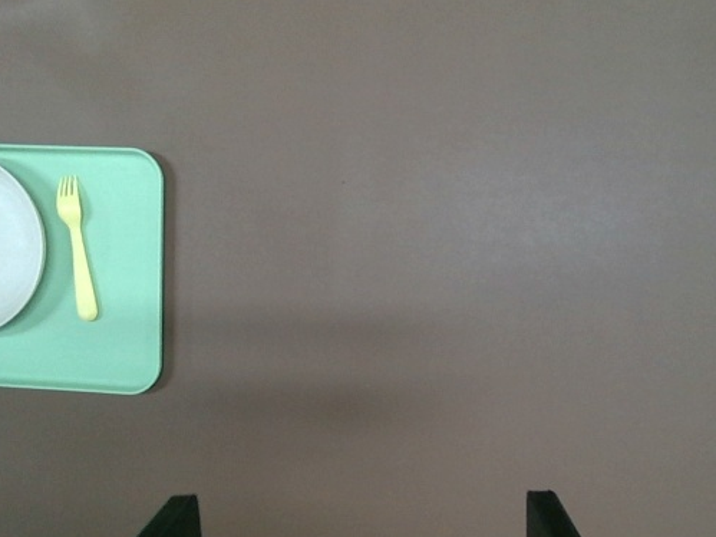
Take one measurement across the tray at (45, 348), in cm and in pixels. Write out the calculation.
True size ≈ 26.5 cm
Edge pixels: (48, 388), (51, 147)
Size in the image = √((51 - 48)² + (388 - 147)²) = 241 px
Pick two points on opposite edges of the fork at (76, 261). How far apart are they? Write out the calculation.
True size ≈ 15.7 cm
Edge pixels: (64, 177), (86, 320)
Size in the image = √((86 - 64)² + (320 - 177)²) = 145 px
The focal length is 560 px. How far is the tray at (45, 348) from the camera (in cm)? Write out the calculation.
Distance from the camera = focal length · true size / size in the image = 560 · 26.5 / 241 = 61.6 cm
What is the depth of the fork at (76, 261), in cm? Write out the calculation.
Distance from the camera = focal length · true size / size in the image = 560 · 15.7 / 145 = 60.6 cm
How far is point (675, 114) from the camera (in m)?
0.55
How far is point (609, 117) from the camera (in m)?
0.55
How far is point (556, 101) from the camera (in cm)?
55.3
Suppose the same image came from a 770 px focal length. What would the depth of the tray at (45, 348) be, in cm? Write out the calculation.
Distance from the camera = focal length · true size / size in the image = 770 · 26.5 / 241 = 84.7 cm
